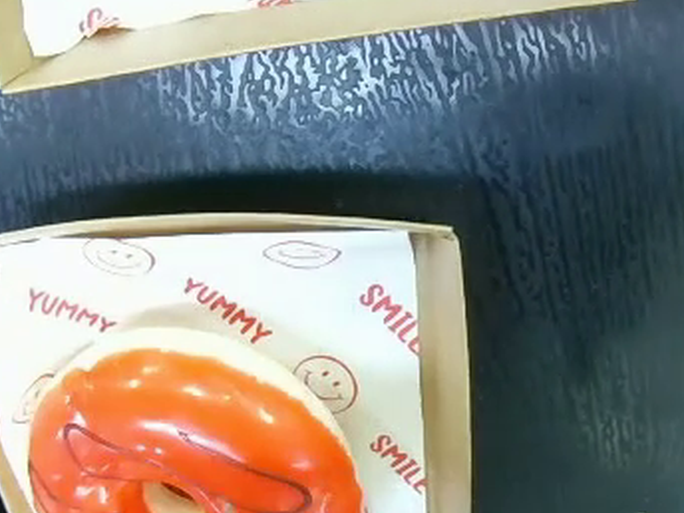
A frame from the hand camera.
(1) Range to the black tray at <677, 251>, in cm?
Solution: 16
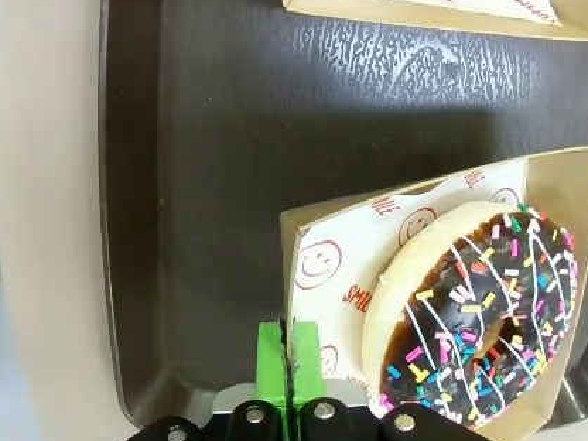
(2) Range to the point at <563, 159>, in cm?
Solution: 18
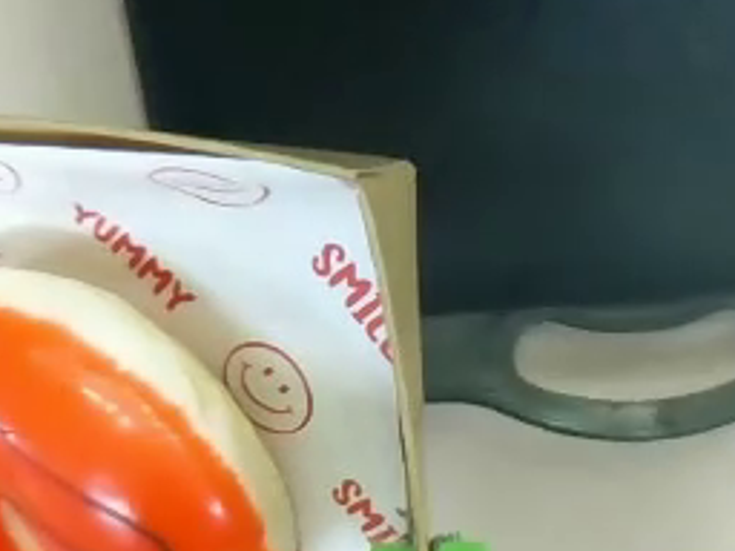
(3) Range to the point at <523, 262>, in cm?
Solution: 33
